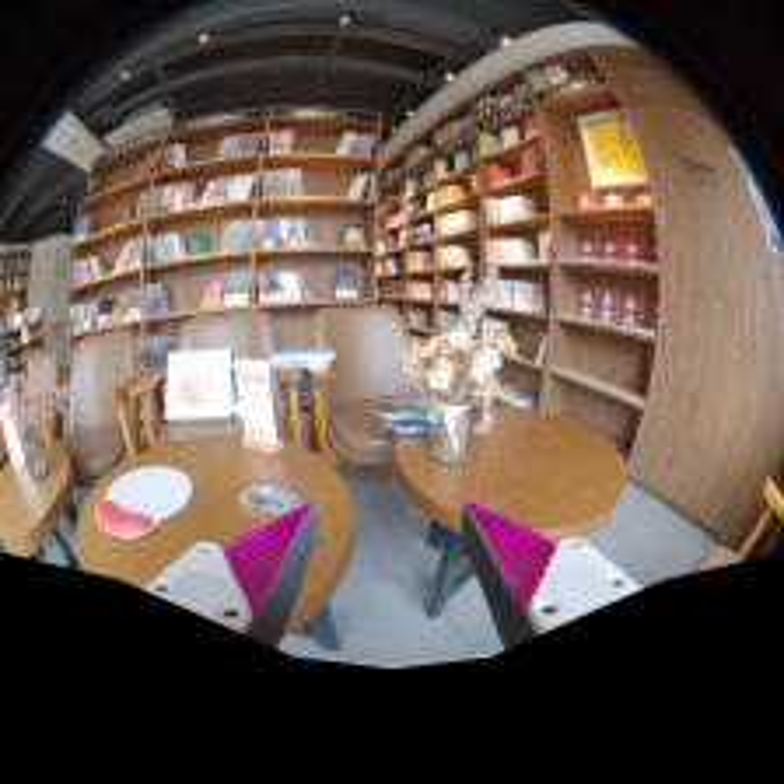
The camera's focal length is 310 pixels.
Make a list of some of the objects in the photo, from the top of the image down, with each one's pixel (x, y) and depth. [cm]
1. red box: [589, 197], 152.8 cm
2. red box: [610, 197], 128.1 cm
3. red box: [586, 246], 168.5 cm
4. red box: [610, 246], 149.2 cm
5. red box: [589, 299], 176.8 cm
6. red box: [607, 299], 162.5 cm
7. red box: [631, 306], 145.0 cm
8. brown leather chair: [243, 334], 120.9 cm
9. brown leather chair: [369, 341], 140.3 cm
10. white sign stand: [253, 376], 64.0 cm
11. white framed picture: [197, 386], 107.6 cm
12. blue book: [393, 407], 84.7 cm
13. glass vase: [449, 435], 64.2 cm

